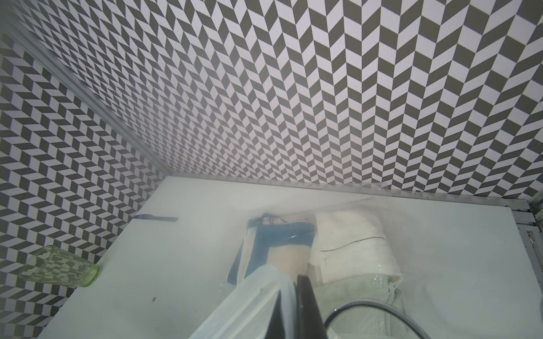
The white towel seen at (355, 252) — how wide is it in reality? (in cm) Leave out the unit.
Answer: 13.1
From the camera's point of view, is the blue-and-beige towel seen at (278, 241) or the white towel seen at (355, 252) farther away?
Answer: blue-and-beige towel
